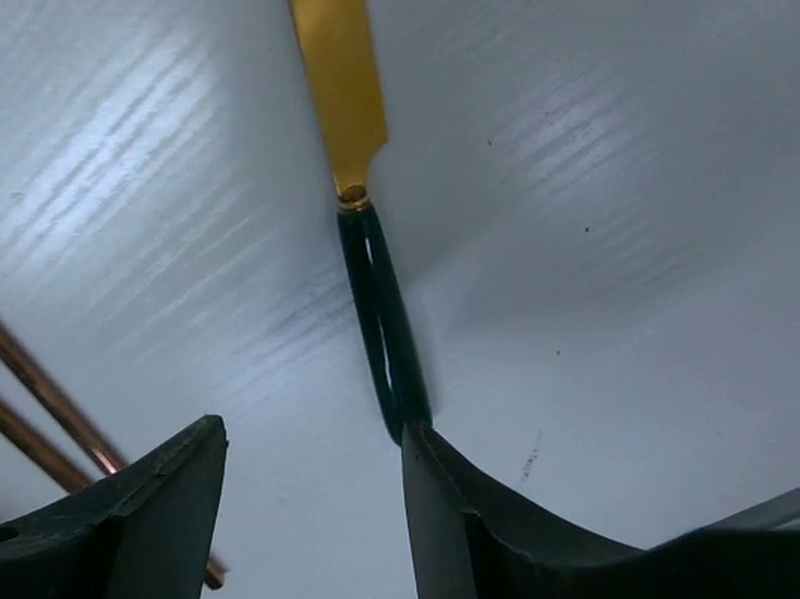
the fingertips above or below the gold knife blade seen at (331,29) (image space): Below.
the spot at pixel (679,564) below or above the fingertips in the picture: Below.
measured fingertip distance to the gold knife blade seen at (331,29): 9.1 centimeters.
